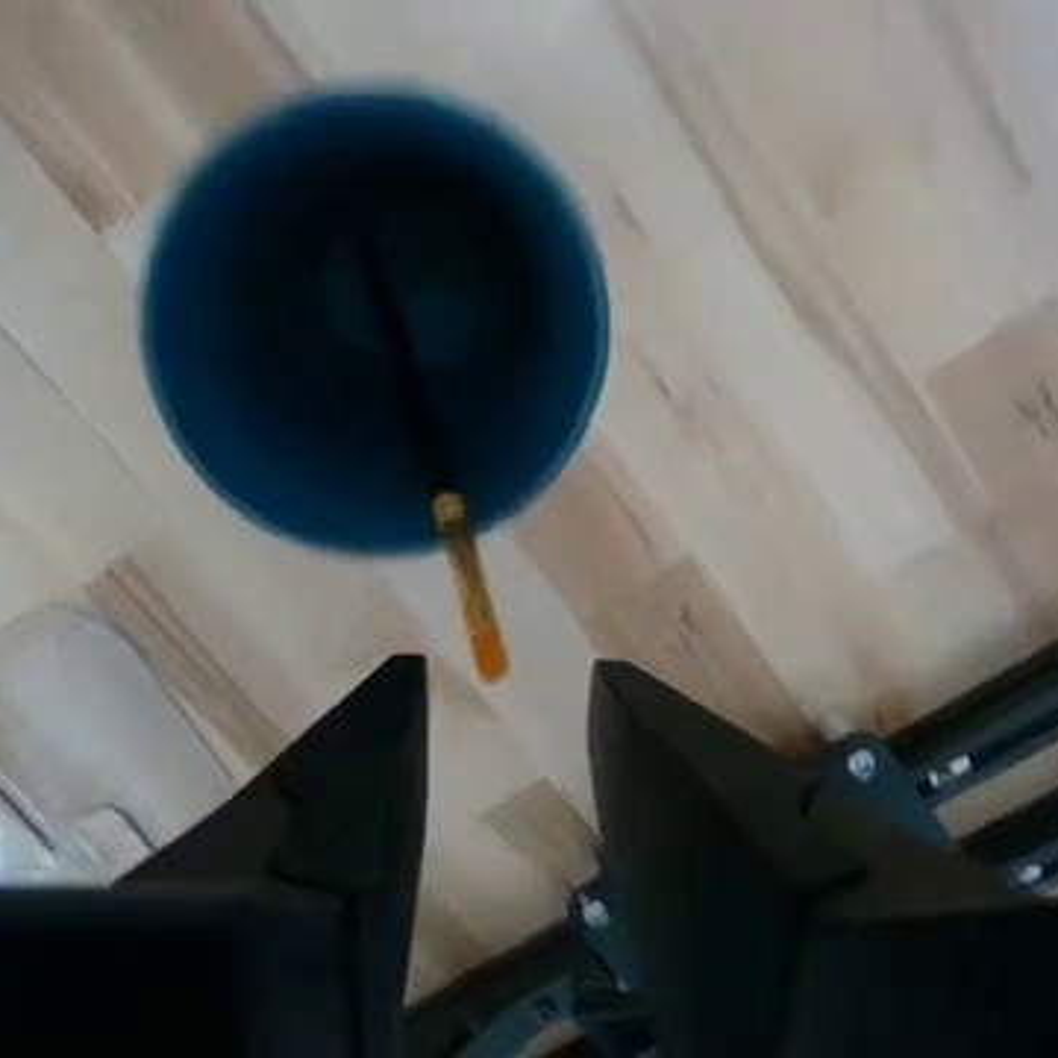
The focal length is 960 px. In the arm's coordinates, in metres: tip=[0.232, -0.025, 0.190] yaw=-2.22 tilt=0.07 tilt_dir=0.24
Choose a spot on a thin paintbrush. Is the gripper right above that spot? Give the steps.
Thin paintbrush: at (445, 504)
Where the gripper would land: (495, 497)
Error right in the picture: about -0.010 m
Error up in the picture: about 0.000 m
Picture right, in the arm's axes = (cos(yaw), sin(yaw)) = (cos(-2.22), sin(-2.22)) = (-0.605, -0.797)
Picture up, in the arm's axes = (-sin(yaw), cos(yaw)) = (0.797, -0.605)
Move = error right * picture right + error up * picture up = -0.010 * (-0.605, -0.797) + 0.000 * (0.797, -0.605) = (0.006, 0.008) m
Goal = tip + move = (0.232, -0.025) + (0.006, 0.008) = (0.238, -0.017) m
Length of the move = sqrt(0.006^2 + 0.008^2) = 0.010 m
Lined up (within 0.02 m)? 0.010 < 0.02, so yes
